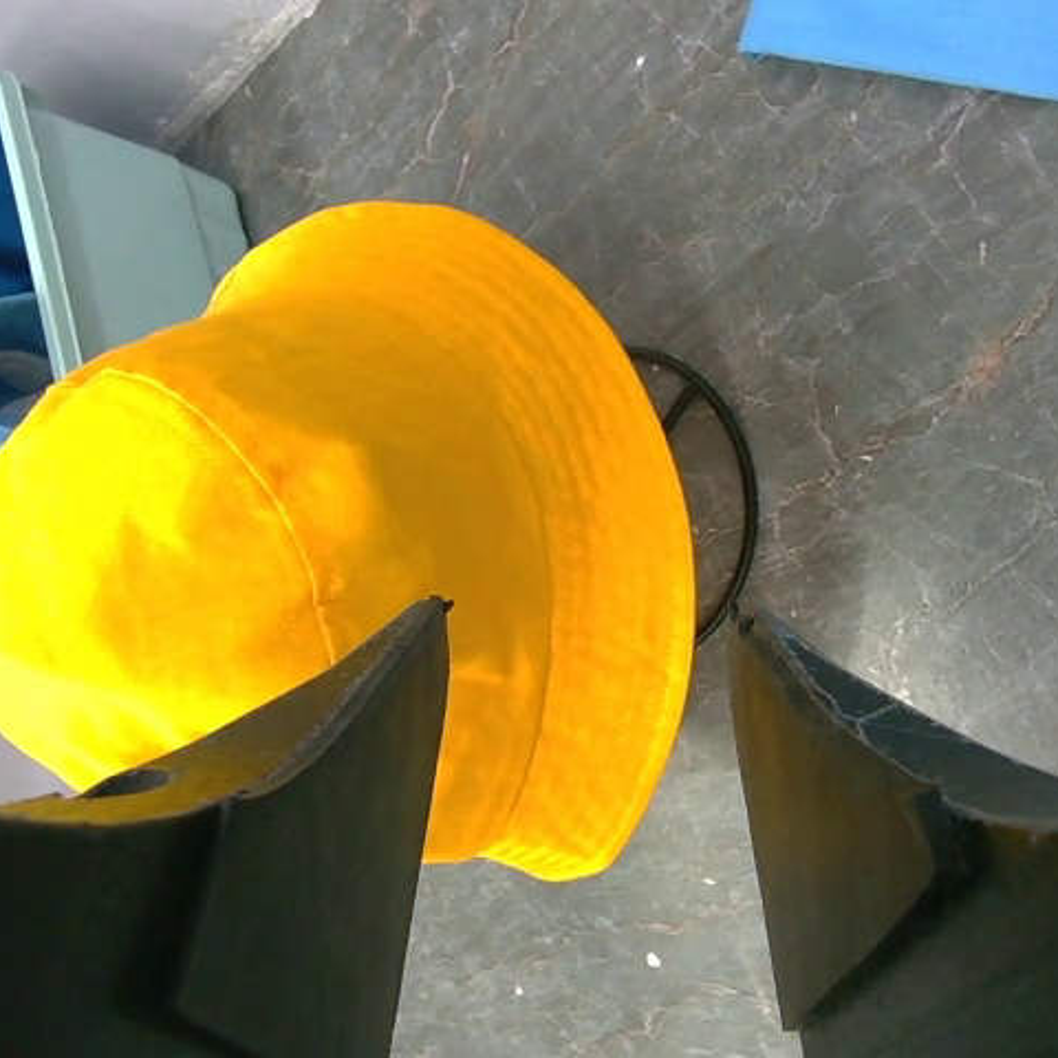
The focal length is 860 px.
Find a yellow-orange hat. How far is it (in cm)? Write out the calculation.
Position in the image: (397, 417)
Edges: (5, 445), (692, 587)
Size in the image = sqrt((692 - 5)^2 + (587 - 445)^2) = 702 px
True size ≈ 19.2 cm
Distance = focal length * true size / size in the image = 860 * 19.2 / 702 = 23.5 cm
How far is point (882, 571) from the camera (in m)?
0.316
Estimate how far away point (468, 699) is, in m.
0.231
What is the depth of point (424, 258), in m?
0.258
